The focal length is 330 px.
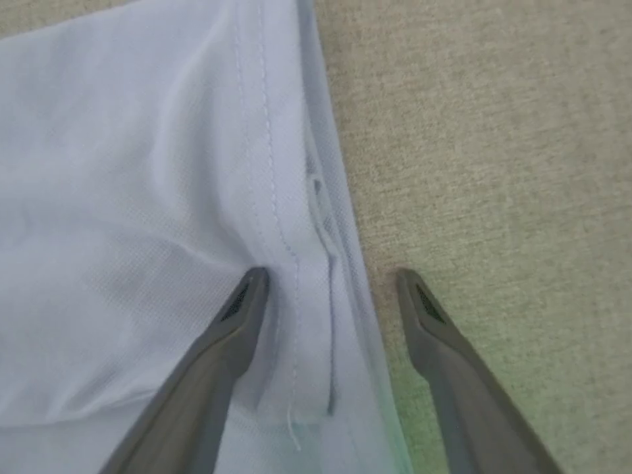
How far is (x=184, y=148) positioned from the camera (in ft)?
0.33

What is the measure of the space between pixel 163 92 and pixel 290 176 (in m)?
0.05

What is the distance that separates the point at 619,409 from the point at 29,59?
22.1cm

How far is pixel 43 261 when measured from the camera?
0.10 meters

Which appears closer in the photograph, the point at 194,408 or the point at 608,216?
the point at 194,408

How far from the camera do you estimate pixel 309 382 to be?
96 millimetres

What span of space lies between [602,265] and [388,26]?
0.10 metres

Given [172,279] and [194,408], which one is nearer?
[194,408]

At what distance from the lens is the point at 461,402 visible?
0.06 m

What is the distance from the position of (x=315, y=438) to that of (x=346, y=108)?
0.10 m

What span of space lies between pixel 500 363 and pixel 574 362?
0.073 ft

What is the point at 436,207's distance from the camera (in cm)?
9.5

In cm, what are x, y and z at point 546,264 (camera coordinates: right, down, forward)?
(6.8, 0.8, 9.1)

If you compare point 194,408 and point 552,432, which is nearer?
point 194,408

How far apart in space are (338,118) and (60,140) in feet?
0.30

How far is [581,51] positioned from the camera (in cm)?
9.5

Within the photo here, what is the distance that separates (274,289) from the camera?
0.323ft

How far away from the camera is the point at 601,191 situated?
9.0 cm

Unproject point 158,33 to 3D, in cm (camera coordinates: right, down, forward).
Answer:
(-5.1, -6.6, 10.5)

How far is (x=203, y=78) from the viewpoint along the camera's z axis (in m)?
0.10

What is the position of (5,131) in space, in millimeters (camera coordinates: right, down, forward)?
(-105, -36, 110)
